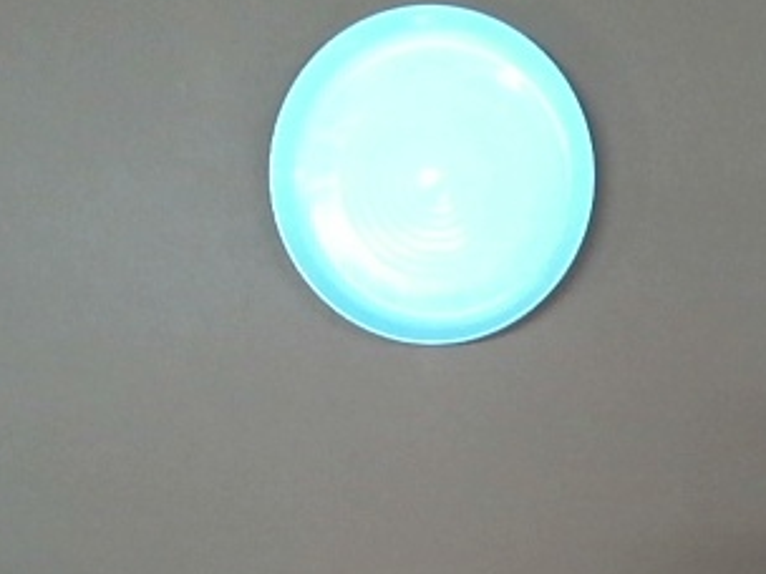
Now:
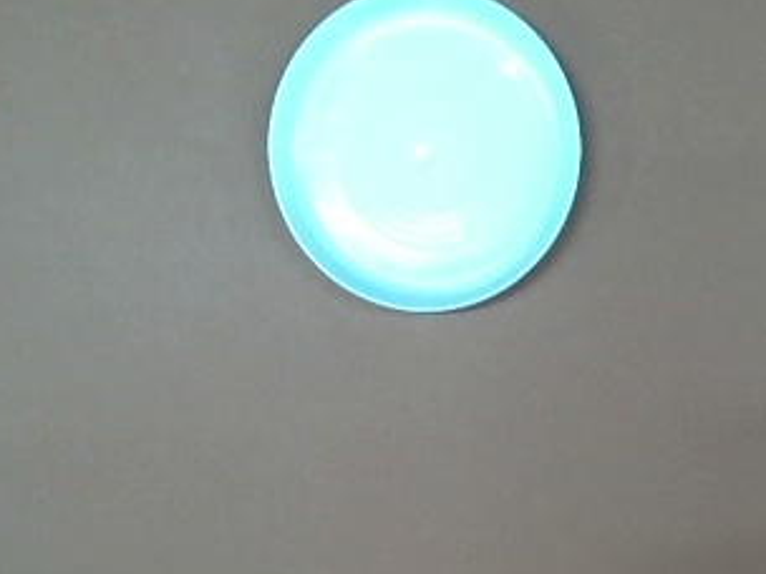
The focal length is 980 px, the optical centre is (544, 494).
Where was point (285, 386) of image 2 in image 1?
[285, 418]
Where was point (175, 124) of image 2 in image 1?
[172, 147]
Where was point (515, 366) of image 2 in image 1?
[522, 400]
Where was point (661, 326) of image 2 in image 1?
[674, 360]
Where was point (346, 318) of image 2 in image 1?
[348, 349]
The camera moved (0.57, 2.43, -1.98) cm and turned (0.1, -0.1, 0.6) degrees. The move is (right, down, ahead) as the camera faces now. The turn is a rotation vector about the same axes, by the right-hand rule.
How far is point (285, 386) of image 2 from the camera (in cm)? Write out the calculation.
In image 1: (285, 418)
Lens distortion: small
With the camera's turn undone = (285, 418) rotated by (-0.1, 0.1, -0.6) degrees = (286, 422)
Parallax in y = 422 − 386 = 36 px
Pixels from centre = 422 − 494 = -72 px
Depth = (focal length × move down − pixels from centre × move ahead) ÷ parallax = (980 × 2.43 − (-72) × (-1.98)) ÷ 36 = (2381.4 − 142.56) ÷ 36 = 2238.84 ÷ 36 = 62.2 cm
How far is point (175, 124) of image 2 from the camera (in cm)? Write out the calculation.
In image 1: (172, 147)
Lens distortion: small
With the camera's turn undone = (172, 147) rotated by (-0.1, 0.1, -0.6) degrees = (171, 153)
Parallax in y = 153 − 124 = 29 px
Pixels from centre = 153 − 494 = -341 px
Depth = (focal length × move down − pixels from centre × move ahead) ÷ parallax = (980 × 2.43 − (-341) × (-1.98)) ÷ 29 = (2381.4 − 675.18) ÷ 29 = 1706.22 ÷ 29 = 58.8 cm
